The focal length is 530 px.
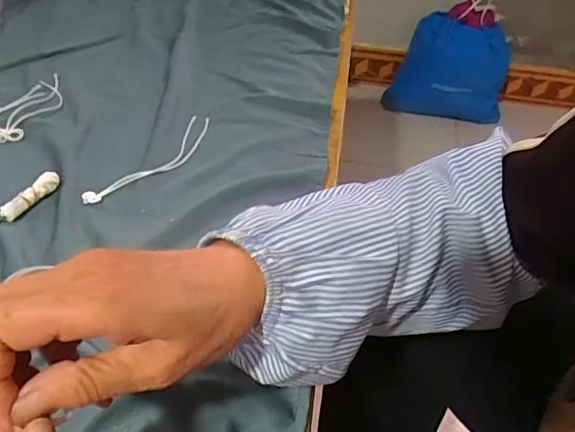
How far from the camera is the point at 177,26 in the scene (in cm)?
88.6

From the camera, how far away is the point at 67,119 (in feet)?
2.140

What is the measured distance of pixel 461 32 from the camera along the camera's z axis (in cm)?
161.0

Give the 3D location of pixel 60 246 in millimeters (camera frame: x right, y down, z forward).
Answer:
(-203, 27, 477)

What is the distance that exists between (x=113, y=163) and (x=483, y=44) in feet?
4.618

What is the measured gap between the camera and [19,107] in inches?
25.76

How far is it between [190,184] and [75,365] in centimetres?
33.6

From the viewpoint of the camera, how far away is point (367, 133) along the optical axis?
5.480 feet

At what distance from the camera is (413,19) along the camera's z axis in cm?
190.9

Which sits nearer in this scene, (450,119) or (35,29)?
(35,29)

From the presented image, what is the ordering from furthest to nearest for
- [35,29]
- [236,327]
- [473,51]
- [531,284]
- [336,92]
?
[473,51], [35,29], [336,92], [531,284], [236,327]

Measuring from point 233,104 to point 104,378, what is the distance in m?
0.493

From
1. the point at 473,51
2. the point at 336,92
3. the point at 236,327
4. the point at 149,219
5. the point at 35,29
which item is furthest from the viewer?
the point at 473,51

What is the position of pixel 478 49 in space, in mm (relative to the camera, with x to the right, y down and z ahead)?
(591, -516, 1632)

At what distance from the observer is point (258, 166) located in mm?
567

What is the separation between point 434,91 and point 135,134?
1262 millimetres

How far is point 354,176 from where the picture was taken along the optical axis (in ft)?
5.070

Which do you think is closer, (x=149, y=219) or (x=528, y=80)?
(x=149, y=219)

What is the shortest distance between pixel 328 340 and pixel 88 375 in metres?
0.124

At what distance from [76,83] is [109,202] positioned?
0.284 meters

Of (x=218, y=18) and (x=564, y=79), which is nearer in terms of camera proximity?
(x=218, y=18)

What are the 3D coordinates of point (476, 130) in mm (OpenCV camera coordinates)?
(638, -290, 1772)

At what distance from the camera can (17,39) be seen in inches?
33.50
